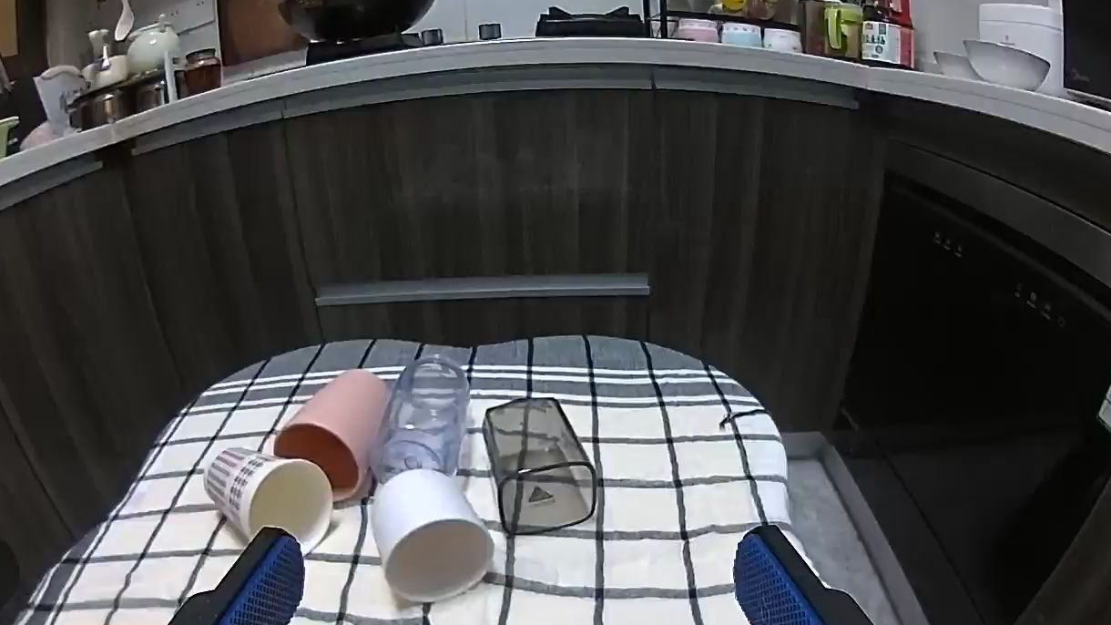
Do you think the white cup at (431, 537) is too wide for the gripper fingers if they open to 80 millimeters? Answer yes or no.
no
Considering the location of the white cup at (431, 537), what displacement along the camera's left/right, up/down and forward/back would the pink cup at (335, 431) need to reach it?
80 millimeters to the right, then 53 millimeters down, then 76 millimeters back
